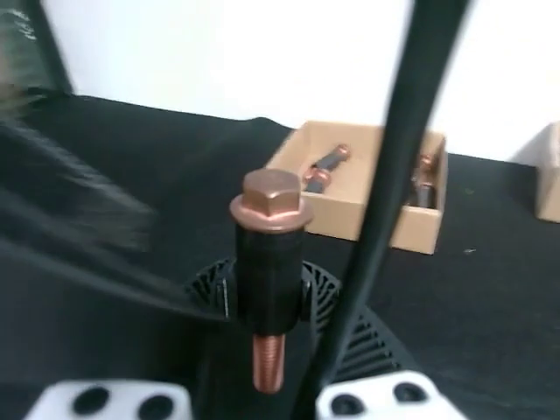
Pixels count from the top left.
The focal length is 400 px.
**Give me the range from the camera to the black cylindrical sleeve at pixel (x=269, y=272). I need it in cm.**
Depth: 10.8 centimetres.

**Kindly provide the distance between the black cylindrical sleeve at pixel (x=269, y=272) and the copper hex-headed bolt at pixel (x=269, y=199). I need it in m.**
Just about 0.022 metres.

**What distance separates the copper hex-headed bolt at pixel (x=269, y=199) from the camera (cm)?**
Around 9.9 centimetres.

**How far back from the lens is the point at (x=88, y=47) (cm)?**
Approximately 60.0 centimetres.

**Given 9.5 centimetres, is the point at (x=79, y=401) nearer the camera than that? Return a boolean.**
true

